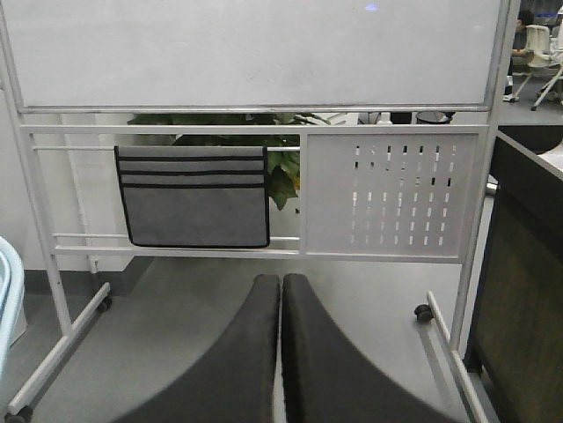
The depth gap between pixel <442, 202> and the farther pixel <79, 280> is 2 ft.
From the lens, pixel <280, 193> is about 6 ft away.
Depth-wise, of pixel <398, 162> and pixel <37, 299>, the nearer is pixel <398, 162>.
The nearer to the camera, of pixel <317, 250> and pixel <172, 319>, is pixel <317, 250>.
